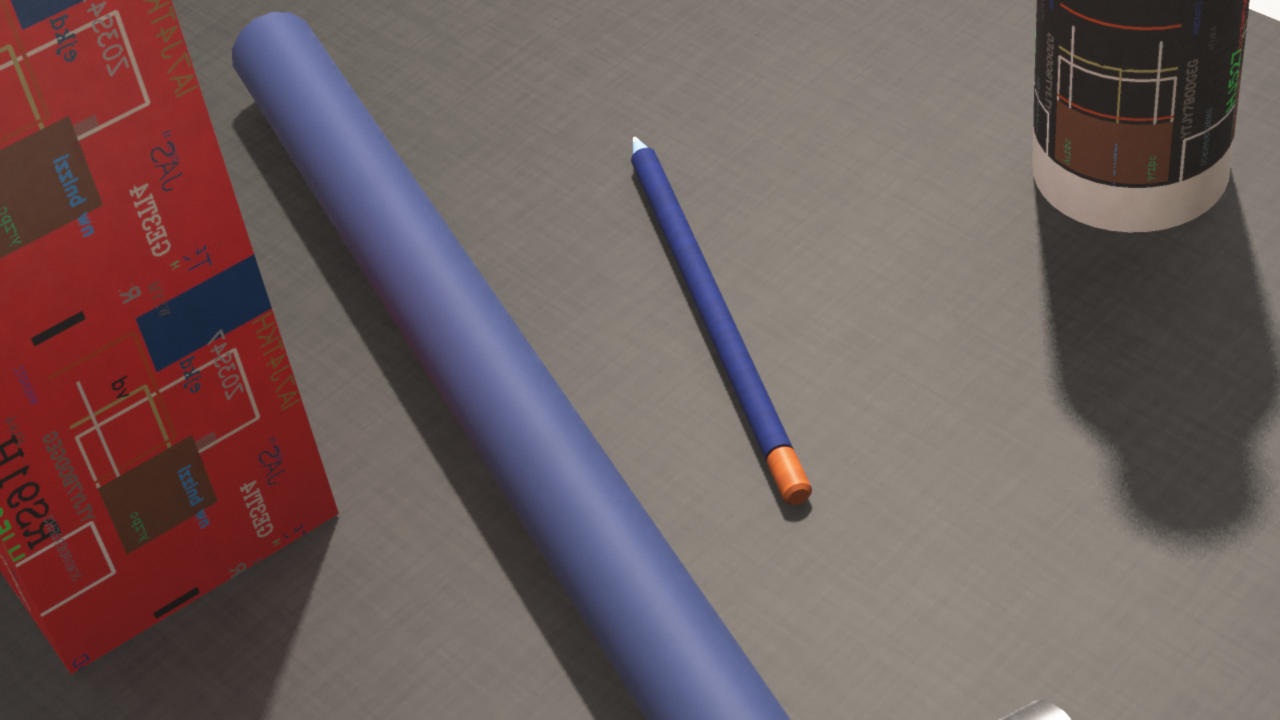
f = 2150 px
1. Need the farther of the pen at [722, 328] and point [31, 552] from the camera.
the pen at [722, 328]
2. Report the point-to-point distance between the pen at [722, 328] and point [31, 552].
172 millimeters
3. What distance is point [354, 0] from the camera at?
649 millimeters
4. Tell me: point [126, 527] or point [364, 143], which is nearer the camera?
point [126, 527]
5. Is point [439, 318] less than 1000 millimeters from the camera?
yes
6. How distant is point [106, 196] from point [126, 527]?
86 millimeters
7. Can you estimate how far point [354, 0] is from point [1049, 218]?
227 millimeters
